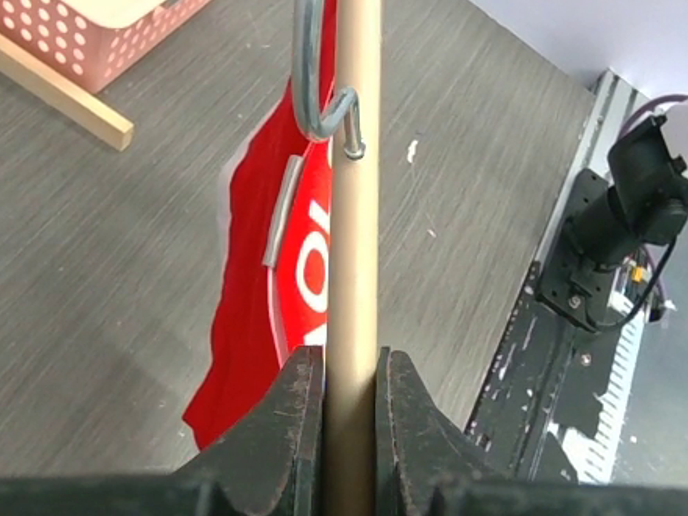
Point (645, 357) and point (329, 377) differ in depth, and the closer of them is point (329, 377).
The distance from the camera to point (169, 132) is 21.5 in.
When point (677, 351) and point (186, 236) are compared by distance to the camera, the closer is point (186, 236).
The z-distance from the camera to point (444, 286) is 22.8 in.
The distance from point (670, 136) to point (186, 236) is 15.5 in.
Measured point to point, point (169, 132) and point (677, 351) are 20.3 in apart.
In this image, the depth of point (670, 136) is roughly 21.6 in.
